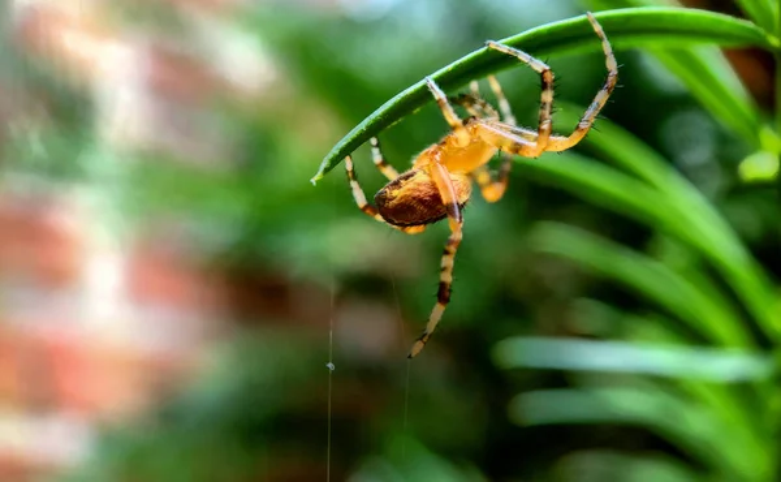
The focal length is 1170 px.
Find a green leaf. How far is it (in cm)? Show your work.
Pixel: (562, 43)
Edges: (320, 164), (758, 28)
Span in the image = √((758 - 320)² + (164 - 28)²) = 459 px
Real span ≈ 2.8 cm
Depth = focal length × real span / span in the image = 1170 × 2.8 / 459 = 7.1 cm
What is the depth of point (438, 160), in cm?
10.5
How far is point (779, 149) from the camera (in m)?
0.09
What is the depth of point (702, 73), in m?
0.09
